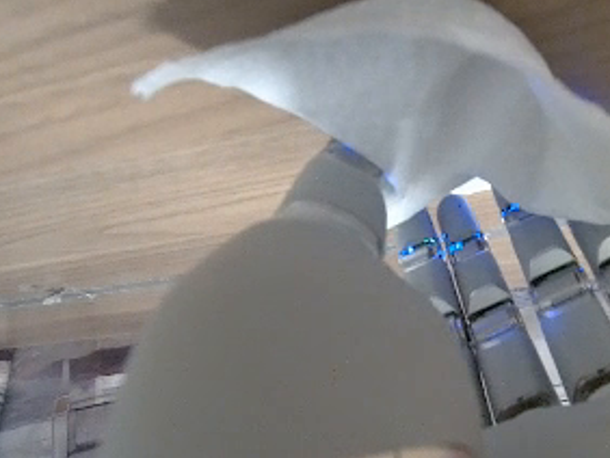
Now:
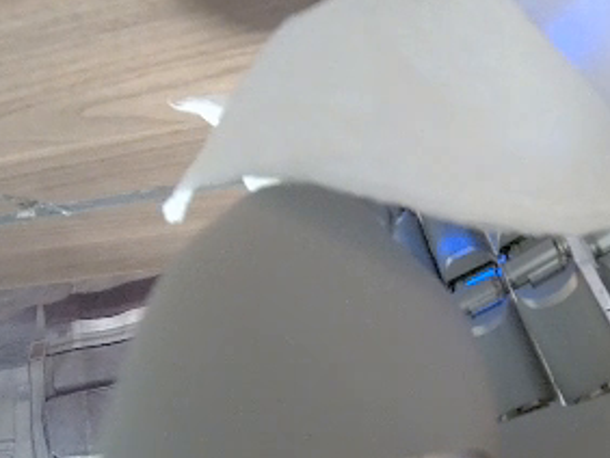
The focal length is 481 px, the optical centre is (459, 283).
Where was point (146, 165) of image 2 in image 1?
[164, 262]
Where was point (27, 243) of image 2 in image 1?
[53, 315]
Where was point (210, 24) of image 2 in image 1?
[224, 172]
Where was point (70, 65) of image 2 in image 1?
[93, 203]
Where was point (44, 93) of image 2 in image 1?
[69, 221]
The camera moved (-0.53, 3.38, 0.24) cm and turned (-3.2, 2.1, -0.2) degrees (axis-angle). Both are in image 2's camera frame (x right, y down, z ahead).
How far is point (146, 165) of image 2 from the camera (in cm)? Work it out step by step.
Match in image 1: (164, 262)
Lens distortion: small, but non-square pixels can throw off triangulation
Estimated depth ≈ 27.1 cm
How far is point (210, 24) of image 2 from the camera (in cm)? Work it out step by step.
Match in image 1: (224, 172)
Lens distortion: small, but non-square pixels can throw off triangulation
Estimated depth ≈ 15.8 cm
